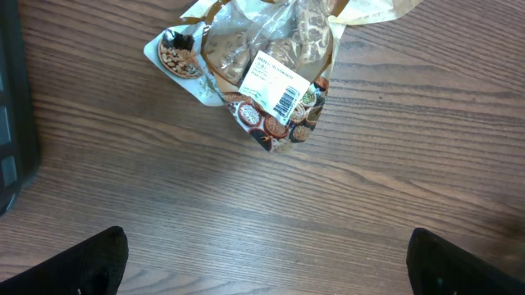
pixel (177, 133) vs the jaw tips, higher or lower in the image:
higher
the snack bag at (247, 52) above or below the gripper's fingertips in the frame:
above
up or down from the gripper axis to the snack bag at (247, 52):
up
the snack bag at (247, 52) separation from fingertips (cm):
14.8
